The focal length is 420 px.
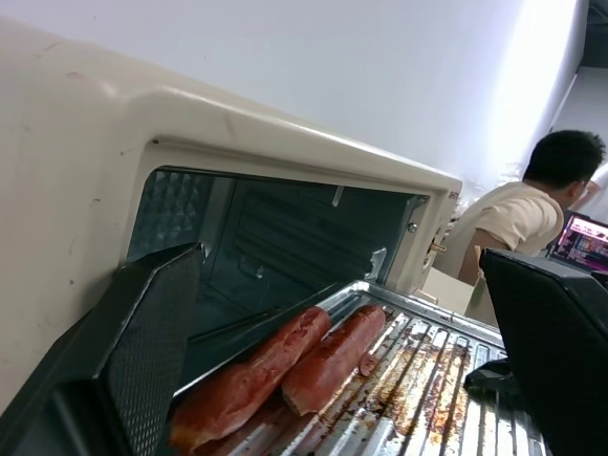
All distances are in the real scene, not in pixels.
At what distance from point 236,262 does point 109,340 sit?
0.384 meters

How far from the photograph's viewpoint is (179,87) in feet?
0.295

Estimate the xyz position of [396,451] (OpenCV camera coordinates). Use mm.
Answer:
(44, 105, 192)

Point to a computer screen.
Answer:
(606,248)

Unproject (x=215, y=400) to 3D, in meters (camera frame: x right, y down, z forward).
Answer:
(-0.037, 0.073, 0.174)

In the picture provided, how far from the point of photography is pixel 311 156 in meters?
0.144

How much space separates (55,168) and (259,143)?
5.2 cm

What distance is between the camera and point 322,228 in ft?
1.315

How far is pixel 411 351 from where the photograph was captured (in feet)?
0.918

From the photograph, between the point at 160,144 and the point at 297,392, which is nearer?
the point at 160,144

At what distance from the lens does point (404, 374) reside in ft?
0.822

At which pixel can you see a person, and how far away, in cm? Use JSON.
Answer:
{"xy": [522, 216], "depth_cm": 108.3}

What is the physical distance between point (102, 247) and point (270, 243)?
0.344 m

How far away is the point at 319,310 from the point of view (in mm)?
256

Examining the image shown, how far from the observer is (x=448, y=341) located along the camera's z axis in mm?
311

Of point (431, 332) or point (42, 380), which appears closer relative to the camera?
point (42, 380)

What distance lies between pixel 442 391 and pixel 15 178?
0.241 m

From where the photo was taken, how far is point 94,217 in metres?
0.083

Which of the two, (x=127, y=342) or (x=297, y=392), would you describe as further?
(x=297, y=392)
